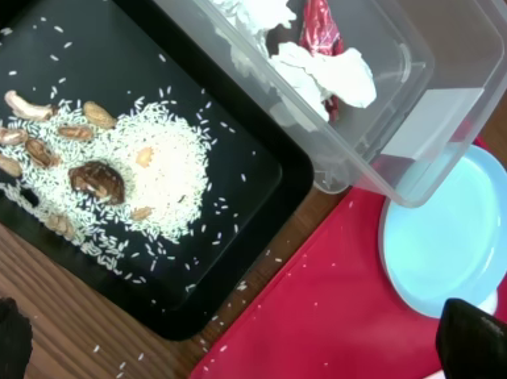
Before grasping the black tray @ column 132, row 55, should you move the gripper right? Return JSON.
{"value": false}
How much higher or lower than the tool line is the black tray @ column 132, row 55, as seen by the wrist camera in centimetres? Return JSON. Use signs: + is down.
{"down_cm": -0.4}
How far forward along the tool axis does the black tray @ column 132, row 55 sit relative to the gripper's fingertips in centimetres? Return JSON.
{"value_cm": 27.4}
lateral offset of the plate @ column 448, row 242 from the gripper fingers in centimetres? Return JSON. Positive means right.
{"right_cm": 23.4}
